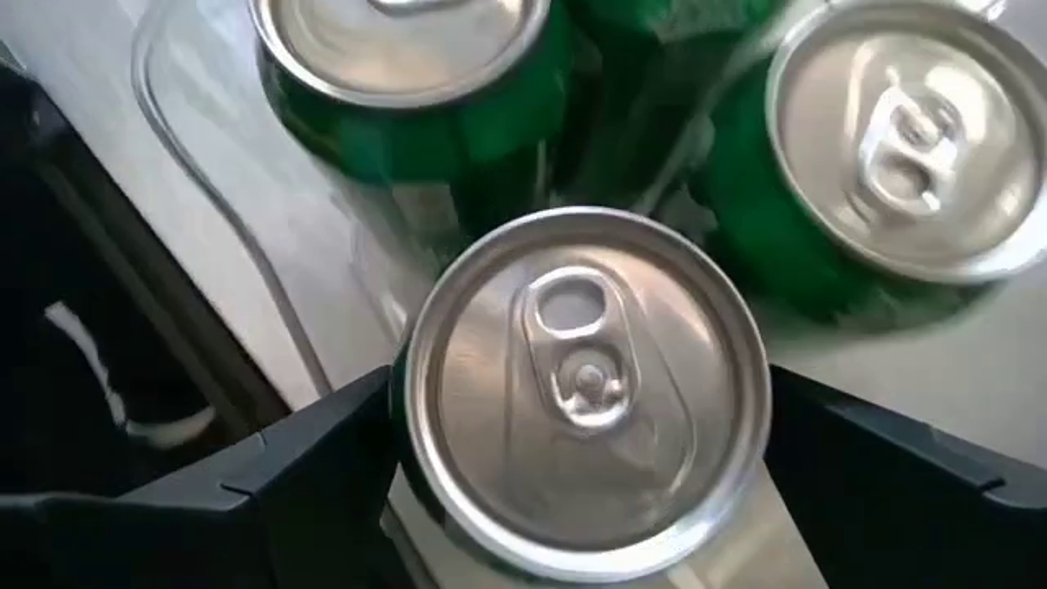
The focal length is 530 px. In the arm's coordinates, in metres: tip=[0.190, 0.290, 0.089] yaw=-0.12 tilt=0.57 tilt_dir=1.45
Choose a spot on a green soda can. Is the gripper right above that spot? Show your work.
Green soda can: pixel (663, 41)
Where the gripper would land: (584, 386)
Error right in the image ≈ 0.018 m
Error up in the image ≈ 0.073 m
Image right, in the arm's axes = (cos(yaw), sin(yaw)) = (cos(-0.12), sin(-0.12)) = (0.993, -0.120)
Image up, in the arm's axes = (-sin(yaw), cos(yaw)) = (0.120, 0.993)
Move = error right × image right + error up × image up = 0.018 × (0.993, -0.120) + 0.073 × (0.120, 0.993) = (0.027, 0.070) m
New position = tip + move = (0.190, 0.290) + (0.027, 0.070) = (0.217, 0.360) m
Length of the move = √(0.027² + 0.070²) = 0.075 m
Lined up (within 0.02 m)? 0.075 ≥ 0.02, so no
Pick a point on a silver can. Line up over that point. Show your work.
Silver can: pixel (583, 390)
Where the gripper would land: (584, 386)
Error right in the image ≈ -0.003 m
Error up in the image ≈ -0.002 m
Image right, in the arm's axes = (cos(yaw), sin(yaw)) = (cos(-0.12), sin(-0.12)) = (0.993, -0.120)
Image up, in the arm's axes = (-sin(yaw), cos(yaw)) = (0.120, 0.993)
Move = error right × image right + error up × image up = -0.003 × (0.993, -0.120) + (-0.002) × (0.120, 0.993) = (-0.003, -0.002) m
New position = tip + move = (0.190, 0.290) + (-0.003, -0.002) = (0.187, 0.288) m
Length of the move = √((-0.003)² + (-0.002)²) = 0.004 m
Lined up before the move (within 0.02 m)? 0.004 < 0.02, so yes
